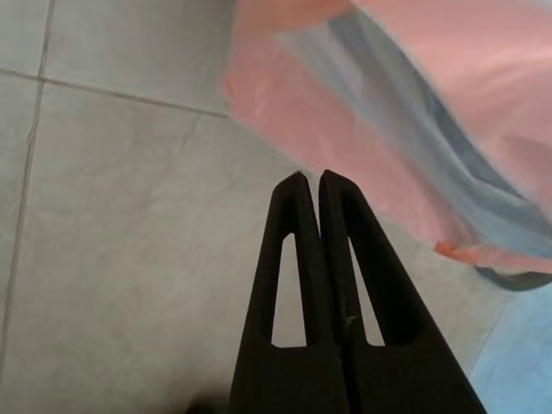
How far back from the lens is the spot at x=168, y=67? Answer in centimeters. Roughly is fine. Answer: The depth is 40 cm.
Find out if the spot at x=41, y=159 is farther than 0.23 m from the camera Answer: yes
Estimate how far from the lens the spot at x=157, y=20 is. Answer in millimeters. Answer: Depth: 381 mm.
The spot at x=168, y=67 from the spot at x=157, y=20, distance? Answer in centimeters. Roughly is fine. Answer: Best guess: 3 cm.
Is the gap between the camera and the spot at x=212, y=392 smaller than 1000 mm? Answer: yes
